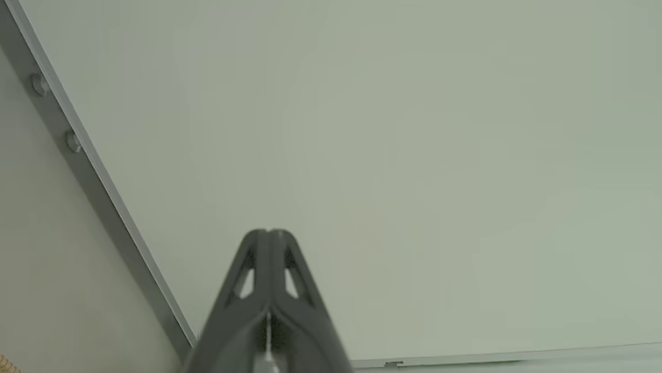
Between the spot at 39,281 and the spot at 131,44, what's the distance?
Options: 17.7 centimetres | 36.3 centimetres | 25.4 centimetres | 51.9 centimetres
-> 36.3 centimetres
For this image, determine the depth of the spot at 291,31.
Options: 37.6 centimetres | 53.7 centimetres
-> 53.7 centimetres
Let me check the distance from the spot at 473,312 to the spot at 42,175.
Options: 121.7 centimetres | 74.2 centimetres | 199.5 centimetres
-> 74.2 centimetres
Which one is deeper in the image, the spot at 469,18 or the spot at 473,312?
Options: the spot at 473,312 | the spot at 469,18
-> the spot at 473,312
